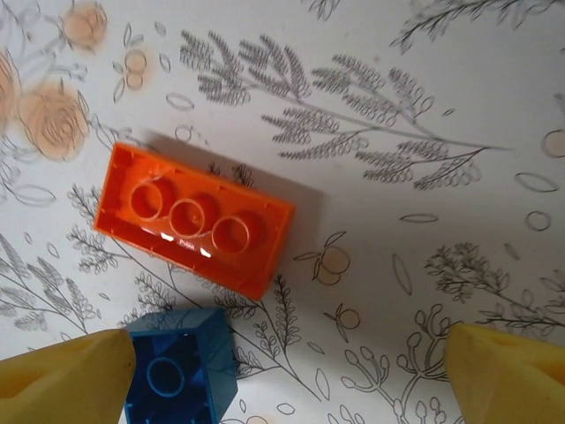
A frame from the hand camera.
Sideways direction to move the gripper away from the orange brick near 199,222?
Right
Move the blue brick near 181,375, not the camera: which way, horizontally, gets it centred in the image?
Right
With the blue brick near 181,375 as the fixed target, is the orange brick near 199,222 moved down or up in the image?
Down
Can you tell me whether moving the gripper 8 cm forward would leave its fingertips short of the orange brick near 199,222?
No
